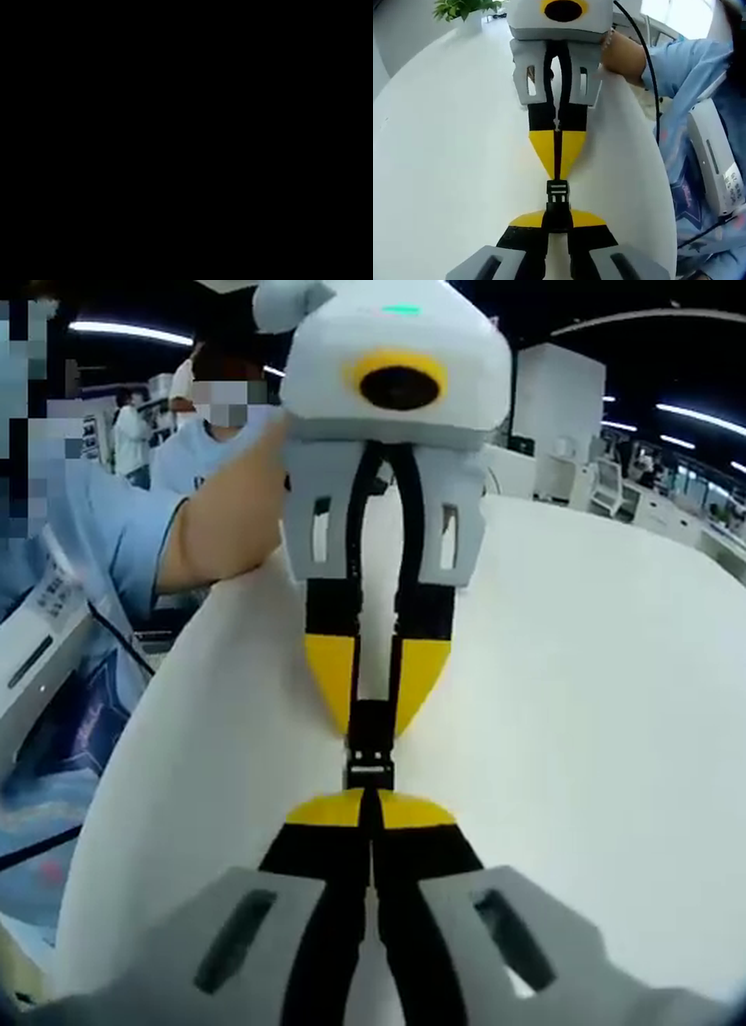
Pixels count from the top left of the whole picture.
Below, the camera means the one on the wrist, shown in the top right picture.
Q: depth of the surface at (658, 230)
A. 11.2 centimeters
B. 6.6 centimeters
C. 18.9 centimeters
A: A
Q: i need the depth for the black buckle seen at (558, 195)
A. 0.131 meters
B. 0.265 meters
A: A
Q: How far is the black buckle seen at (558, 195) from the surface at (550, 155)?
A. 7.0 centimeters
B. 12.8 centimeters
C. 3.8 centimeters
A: C
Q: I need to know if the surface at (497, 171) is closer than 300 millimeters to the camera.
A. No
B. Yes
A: B
